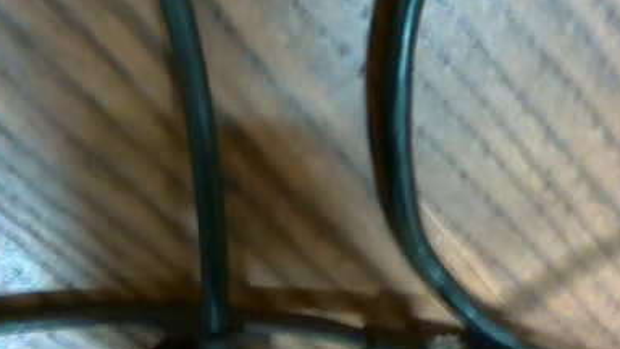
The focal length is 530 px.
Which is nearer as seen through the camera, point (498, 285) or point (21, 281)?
point (21, 281)

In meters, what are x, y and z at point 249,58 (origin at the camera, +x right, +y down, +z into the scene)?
(-0.009, -0.017, 0.077)

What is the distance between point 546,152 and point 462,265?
26 mm

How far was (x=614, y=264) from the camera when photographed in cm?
11.1

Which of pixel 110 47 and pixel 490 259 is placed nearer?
pixel 110 47

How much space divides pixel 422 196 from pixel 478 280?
25 mm

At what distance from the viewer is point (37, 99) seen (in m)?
0.07

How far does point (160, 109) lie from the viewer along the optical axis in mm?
76

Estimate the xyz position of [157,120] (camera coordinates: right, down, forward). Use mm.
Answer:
(-22, -8, 77)

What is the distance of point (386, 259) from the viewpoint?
0.10 metres

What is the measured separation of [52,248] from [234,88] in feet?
0.12

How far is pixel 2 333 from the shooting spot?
0.08 meters

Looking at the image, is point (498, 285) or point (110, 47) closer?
point (110, 47)

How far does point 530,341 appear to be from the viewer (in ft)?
0.38

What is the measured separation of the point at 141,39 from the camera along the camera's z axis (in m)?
0.07

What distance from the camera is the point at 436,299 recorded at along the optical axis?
10.3 centimetres

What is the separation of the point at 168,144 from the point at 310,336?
46mm

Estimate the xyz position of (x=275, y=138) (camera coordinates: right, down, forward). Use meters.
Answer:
(-0.005, -0.006, 0.082)

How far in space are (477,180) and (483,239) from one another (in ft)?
0.04

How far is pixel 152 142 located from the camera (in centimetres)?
7.8
